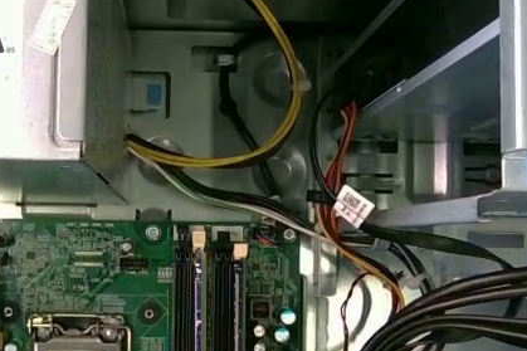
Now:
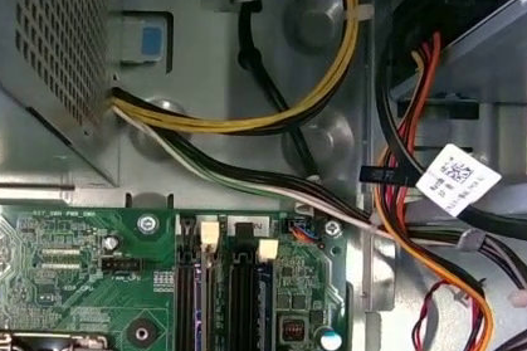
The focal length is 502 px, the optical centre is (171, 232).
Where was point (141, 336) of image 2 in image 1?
[148, 315]
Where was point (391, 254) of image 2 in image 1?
[334, 253]
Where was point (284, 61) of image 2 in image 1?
[254, 109]
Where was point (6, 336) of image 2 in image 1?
[48, 317]
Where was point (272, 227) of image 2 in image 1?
[244, 234]
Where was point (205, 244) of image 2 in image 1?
[195, 247]
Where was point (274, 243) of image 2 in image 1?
[245, 246]
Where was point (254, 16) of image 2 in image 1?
[231, 76]
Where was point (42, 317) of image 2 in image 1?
[74, 302]
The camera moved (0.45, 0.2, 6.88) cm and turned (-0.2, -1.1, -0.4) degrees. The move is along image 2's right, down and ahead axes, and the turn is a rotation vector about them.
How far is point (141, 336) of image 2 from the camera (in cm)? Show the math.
In image 1: (148, 315)
Lens distortion: small
Corrected for the turn = (148, 315) rotated by (0.2, 1.1, 0.4) degrees = (157, 313)
Shift in y = 313 - 336 = -23 px
Pixels from centre = 313 - 232 = 81 px
Depth = (focal length · move down - pixels from centre · move ahead) / shift = (502 · 0.2 - 81 · 6.88) / (-23) = (100.4 - 557.28) / (-23) = -456.88 / (-23) = 19.9 cm
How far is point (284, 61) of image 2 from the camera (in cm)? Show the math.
In image 1: (254, 109)
Lens distortion: small
Corrected for the turn = (254, 109) rotated by (0.2, 1.1, 0.4) degrees = (265, 107)
Shift in y = 107 - 61 = 46 px
Pixels from centre = 107 - 232 = -125 px
Depth = (focal length · move down - pixels from centre · move ahead) / shift = (502 · 0.2 - (-125) · 6.88) / 46 = (100.4 - (-860)) / 46 = 960.4 / 46 = 20.9 cm
